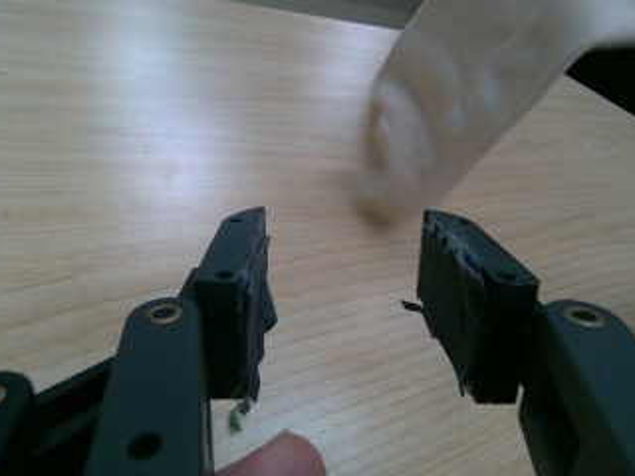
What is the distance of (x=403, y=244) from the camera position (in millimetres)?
212

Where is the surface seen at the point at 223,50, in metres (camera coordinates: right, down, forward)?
(-0.071, -0.141, 0.321)

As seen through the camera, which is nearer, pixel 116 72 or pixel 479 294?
pixel 479 294

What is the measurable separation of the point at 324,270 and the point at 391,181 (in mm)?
83

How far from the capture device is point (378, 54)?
1.431 ft

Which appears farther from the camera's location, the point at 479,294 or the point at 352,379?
the point at 352,379

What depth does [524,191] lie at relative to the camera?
0.990 ft

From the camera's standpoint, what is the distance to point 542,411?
7.0cm

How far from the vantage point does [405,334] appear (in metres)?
0.17

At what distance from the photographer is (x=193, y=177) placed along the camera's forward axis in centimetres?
20.0

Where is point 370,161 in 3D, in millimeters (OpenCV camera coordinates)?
(32, -46, 264)

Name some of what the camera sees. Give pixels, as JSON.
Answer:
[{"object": "hanging sock", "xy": [459, 110]}]

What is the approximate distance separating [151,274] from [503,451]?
0.13m

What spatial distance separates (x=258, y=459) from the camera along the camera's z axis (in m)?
0.12

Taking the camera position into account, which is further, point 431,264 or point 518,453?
point 518,453

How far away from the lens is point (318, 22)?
45.8 cm

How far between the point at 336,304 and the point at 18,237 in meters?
0.12

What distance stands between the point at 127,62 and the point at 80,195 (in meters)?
0.13
